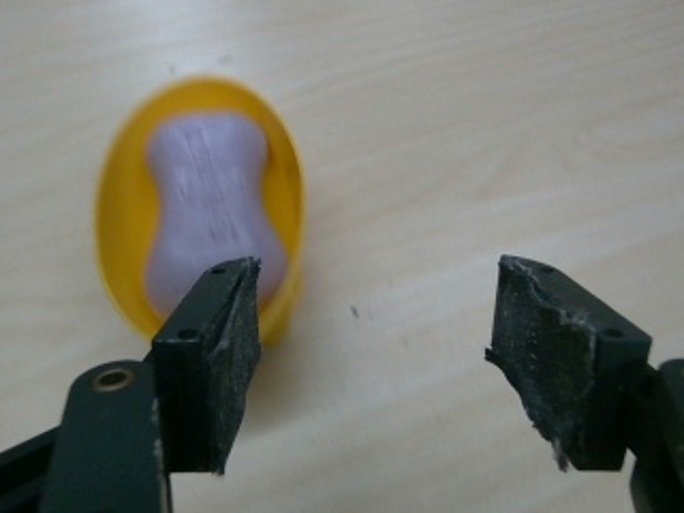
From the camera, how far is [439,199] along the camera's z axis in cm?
23.3

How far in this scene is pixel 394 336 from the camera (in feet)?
0.647

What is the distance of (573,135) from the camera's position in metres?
0.257

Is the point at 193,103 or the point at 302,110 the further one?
the point at 302,110

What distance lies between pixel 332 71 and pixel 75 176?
15.5 centimetres

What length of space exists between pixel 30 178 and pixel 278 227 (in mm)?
154

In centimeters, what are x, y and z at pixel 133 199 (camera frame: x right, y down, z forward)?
(-8.1, -2.2, 17.9)

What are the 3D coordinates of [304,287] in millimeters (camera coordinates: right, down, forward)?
(-17, 14, 208)

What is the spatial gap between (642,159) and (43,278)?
309 millimetres

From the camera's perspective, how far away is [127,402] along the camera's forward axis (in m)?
0.063

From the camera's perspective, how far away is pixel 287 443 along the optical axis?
0.176 m

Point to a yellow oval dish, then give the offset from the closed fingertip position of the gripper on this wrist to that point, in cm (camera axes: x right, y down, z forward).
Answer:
(122,182), offset (-9.4, -3.6, 6.5)

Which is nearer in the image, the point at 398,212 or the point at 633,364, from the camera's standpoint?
the point at 633,364

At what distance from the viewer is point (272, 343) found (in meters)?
0.196

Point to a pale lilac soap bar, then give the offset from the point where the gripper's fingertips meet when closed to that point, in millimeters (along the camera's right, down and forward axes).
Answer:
(208, 197), offset (-57, -29, 52)

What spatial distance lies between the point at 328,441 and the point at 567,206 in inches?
6.38

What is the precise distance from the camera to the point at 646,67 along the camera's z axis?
0.288 metres

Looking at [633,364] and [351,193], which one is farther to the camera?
[351,193]

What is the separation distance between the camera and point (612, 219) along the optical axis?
0.752 ft
